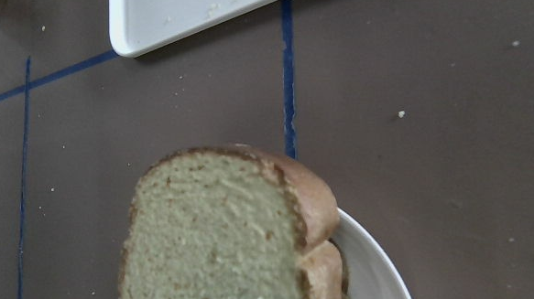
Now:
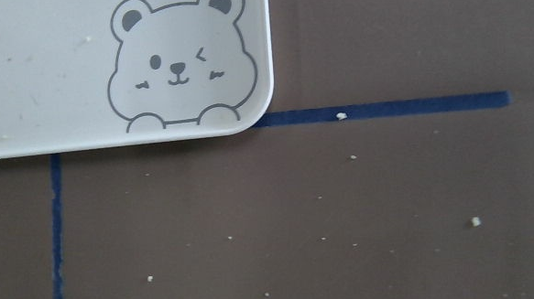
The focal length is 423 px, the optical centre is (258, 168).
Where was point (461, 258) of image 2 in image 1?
out of view
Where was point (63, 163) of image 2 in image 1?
[294, 11]
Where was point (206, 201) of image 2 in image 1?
[476, 6]
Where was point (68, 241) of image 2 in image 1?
[300, 90]
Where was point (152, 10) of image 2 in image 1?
out of view
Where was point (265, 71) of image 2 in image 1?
out of view
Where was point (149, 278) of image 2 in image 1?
[398, 114]
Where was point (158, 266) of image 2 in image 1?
[410, 98]
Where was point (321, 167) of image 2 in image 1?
out of view
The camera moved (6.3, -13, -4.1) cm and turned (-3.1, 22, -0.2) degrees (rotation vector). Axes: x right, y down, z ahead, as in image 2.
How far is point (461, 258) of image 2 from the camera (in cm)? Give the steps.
Match in image 1: out of view, so can't triangulate
Depth by eye ≈ 26.5 cm
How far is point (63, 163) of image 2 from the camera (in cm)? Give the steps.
Match in image 1: (294, 11)
Lens distortion: small
With the camera's turn undone = (294, 11) rotated by (3.1, -22, 0.2) degrees = (127, -23)
Parallax in y = -23 - 163 = -186 px
Pixels from centre = -23 - 168 = -191 px
Depth = (focal length * move down - pixels from centre * move ahead) / parallax = (423 * (-13) - (-191) * (-4.1)) / (-186) = (-5499 - 783.1) / (-186) = -6282.1 / (-186) = 33.8 cm
